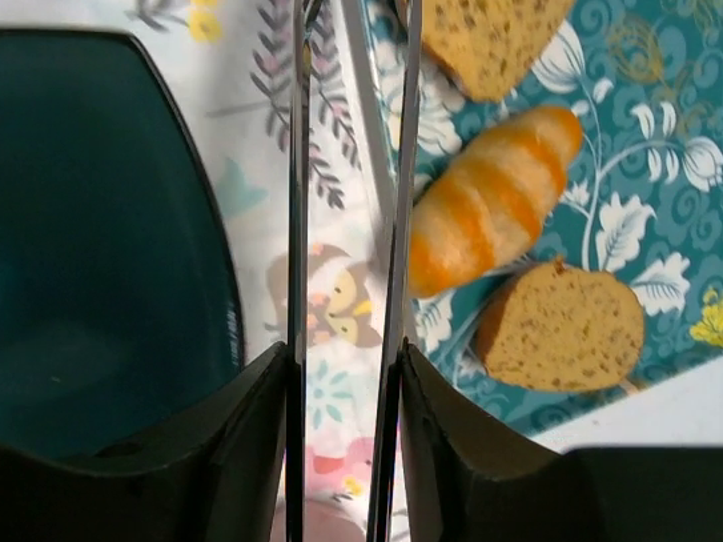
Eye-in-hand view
Operator: What is the position of the croissant in centimetres, measured from the camera along the axes x right, y down, z forward?
Robot: (5.4, -3.8, 24.9)
